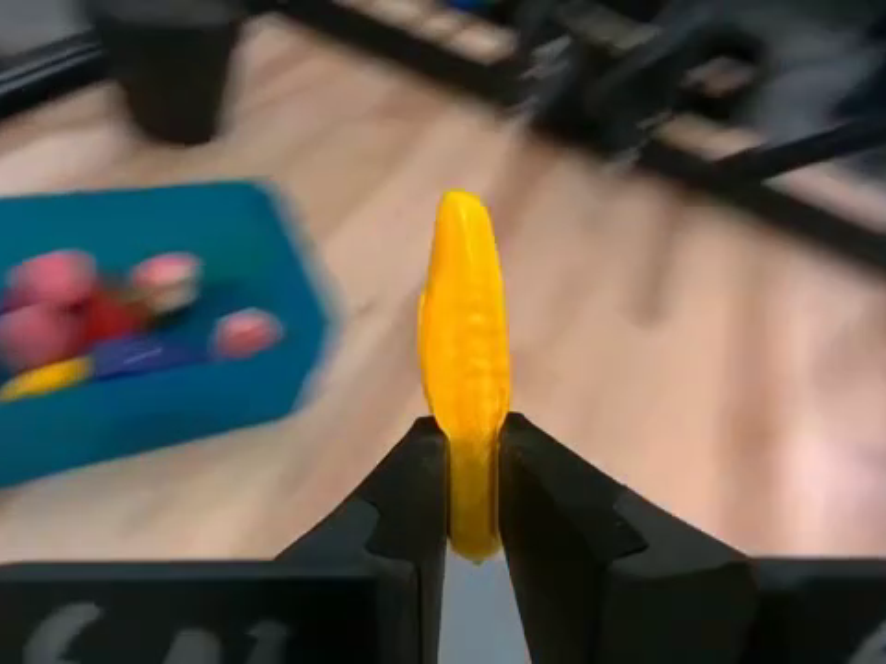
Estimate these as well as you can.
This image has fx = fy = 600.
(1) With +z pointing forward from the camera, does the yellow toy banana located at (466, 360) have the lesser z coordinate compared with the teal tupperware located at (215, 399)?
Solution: yes
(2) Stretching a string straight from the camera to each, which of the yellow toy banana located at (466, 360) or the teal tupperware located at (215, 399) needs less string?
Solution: the yellow toy banana
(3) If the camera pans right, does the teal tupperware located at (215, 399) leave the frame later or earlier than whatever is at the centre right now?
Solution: earlier
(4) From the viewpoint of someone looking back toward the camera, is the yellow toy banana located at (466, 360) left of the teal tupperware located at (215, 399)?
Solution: yes
